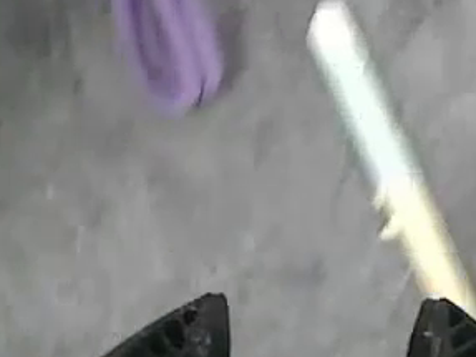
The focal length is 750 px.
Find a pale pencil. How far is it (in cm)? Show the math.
Pixel: (387, 156)
Endpoints: (366, 177), (415, 156)
Apparent span = √((415 − 366)² + (177 − 156)²) = 53 px
Physical span ≈ 1.7 cm
Depth = focal length × physical span / apparent span = 750 × 1.7 / 53 = 24.1 cm
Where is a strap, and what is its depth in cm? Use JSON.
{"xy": [165, 34], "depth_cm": 23.5}
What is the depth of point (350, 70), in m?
0.238
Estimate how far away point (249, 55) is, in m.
0.237
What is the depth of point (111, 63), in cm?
23.6
